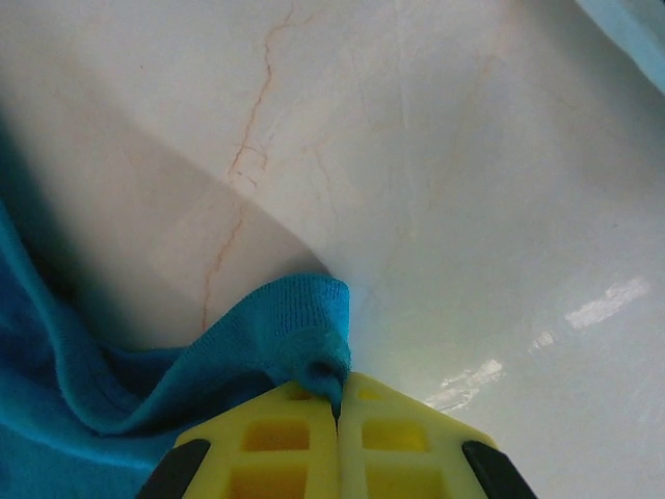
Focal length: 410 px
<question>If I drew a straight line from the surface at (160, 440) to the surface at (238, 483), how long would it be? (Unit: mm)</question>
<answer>58mm</answer>
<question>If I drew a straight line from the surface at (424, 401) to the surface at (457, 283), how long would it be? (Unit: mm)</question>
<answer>33mm</answer>
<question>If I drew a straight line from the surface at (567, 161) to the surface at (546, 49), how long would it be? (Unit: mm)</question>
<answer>21mm</answer>
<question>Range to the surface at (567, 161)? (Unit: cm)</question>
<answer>8cm</answer>
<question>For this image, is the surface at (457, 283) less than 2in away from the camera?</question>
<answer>no</answer>
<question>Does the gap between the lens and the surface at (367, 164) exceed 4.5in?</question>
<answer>no</answer>
